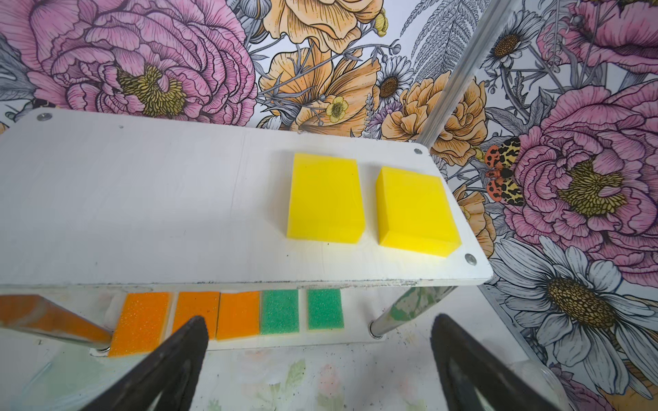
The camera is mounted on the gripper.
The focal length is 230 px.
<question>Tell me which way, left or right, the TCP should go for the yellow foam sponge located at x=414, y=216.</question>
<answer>Easy: right.</answer>
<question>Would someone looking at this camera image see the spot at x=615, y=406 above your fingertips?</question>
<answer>Nope.</answer>
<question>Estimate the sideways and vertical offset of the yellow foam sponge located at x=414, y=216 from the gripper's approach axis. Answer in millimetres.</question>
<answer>Move 94 mm to the right and 28 mm down.</answer>
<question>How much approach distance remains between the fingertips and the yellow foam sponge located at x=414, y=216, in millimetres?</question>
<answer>It's 131 mm.</answer>
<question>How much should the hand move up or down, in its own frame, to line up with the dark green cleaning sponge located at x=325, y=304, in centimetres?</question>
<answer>Move the gripper 28.2 cm down.</answer>
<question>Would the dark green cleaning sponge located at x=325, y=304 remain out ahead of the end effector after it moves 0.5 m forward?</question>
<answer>nope</answer>
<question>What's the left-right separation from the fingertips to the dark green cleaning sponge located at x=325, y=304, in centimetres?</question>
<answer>My estimate is 1.3 cm to the right.</answer>
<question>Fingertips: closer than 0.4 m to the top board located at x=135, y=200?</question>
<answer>yep</answer>
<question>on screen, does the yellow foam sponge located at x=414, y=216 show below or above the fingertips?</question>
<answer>The yellow foam sponge located at x=414, y=216 appears above the fingertips in the image.</answer>
